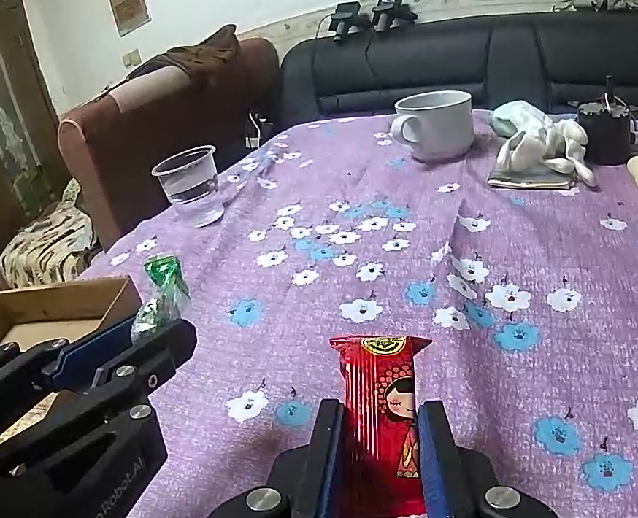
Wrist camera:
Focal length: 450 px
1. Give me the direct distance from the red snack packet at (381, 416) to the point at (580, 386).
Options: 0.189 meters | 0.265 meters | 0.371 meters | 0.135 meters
0.135 meters
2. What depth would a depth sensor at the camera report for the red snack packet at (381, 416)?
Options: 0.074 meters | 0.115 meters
0.115 meters
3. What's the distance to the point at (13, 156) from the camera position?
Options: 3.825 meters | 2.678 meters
2.678 meters
